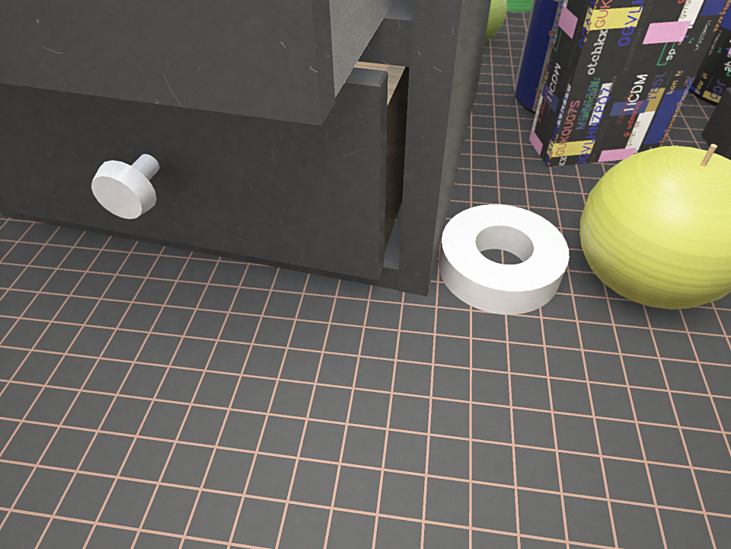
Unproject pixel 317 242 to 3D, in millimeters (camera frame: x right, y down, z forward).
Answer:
(-24, -16, 260)

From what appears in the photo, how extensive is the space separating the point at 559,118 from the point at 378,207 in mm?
178

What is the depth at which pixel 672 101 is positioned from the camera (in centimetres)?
34.0

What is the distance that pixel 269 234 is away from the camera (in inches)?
10.42

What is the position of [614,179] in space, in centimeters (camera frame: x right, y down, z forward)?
(12.2, -4.6, 25.3)

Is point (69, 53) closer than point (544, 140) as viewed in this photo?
Yes

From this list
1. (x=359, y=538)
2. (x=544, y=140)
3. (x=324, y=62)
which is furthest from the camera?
(x=544, y=140)

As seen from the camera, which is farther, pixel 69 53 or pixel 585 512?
pixel 585 512

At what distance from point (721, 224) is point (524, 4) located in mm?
428

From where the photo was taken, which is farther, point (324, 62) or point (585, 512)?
point (585, 512)

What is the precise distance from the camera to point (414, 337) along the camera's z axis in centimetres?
26.6

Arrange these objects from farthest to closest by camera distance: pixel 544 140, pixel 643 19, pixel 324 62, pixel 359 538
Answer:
pixel 544 140, pixel 643 19, pixel 359 538, pixel 324 62

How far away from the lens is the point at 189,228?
0.278 m

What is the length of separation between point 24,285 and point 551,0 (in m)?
0.382

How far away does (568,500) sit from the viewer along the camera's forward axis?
0.688ft

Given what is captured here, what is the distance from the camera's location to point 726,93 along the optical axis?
36.3cm

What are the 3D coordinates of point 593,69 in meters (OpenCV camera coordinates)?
(0.139, -0.125, 0.314)

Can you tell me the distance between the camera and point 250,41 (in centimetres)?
12.0

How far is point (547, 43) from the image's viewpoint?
373 millimetres

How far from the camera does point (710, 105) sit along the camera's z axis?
421 mm

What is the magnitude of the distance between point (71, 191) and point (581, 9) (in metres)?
0.307

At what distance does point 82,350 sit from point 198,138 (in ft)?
0.412

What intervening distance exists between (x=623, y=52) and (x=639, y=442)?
22.5 centimetres
